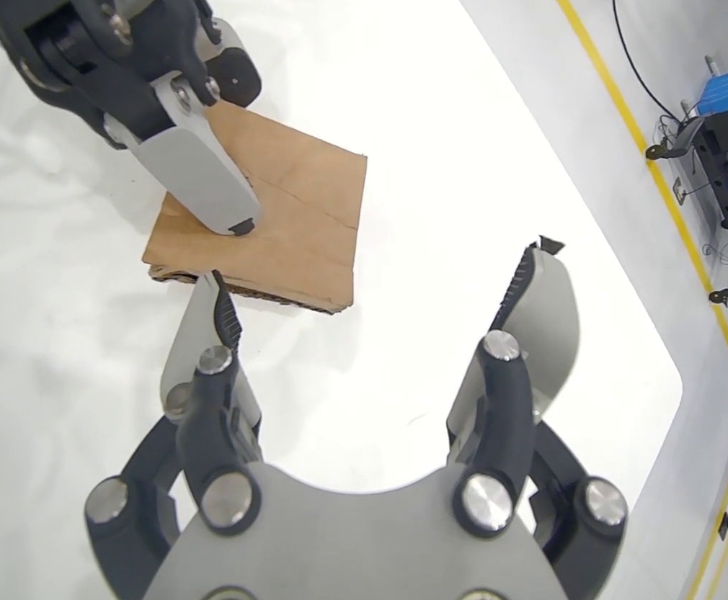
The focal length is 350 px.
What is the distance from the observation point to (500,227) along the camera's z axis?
314mm

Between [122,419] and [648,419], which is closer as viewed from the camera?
[122,419]

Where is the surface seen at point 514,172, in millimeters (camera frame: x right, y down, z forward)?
(141, -121, 319)

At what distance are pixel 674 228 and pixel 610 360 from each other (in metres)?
1.94

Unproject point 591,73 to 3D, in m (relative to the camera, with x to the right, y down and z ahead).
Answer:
(1.027, -1.019, 1.410)

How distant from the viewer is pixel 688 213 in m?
1.78

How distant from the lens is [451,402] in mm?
300

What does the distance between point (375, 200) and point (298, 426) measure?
0.17 m

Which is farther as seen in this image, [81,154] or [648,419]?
[648,419]

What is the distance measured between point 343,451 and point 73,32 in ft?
0.87

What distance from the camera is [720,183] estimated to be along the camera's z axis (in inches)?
67.14

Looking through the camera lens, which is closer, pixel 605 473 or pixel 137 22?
pixel 137 22

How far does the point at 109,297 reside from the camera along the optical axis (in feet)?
0.64

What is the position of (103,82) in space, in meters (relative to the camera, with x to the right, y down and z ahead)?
(-0.075, -0.062, 0.090)

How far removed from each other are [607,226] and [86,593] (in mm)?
1821

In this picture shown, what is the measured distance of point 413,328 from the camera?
28.0 cm

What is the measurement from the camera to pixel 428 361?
0.29 metres

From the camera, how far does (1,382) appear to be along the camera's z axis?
0.18 metres

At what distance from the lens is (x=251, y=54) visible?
217mm

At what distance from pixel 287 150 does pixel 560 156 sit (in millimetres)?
1508

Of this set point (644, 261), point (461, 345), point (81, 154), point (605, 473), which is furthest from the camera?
point (644, 261)

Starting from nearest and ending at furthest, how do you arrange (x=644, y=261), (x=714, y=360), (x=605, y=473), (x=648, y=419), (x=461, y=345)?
(x=461, y=345)
(x=605, y=473)
(x=648, y=419)
(x=644, y=261)
(x=714, y=360)

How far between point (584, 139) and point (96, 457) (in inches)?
70.53
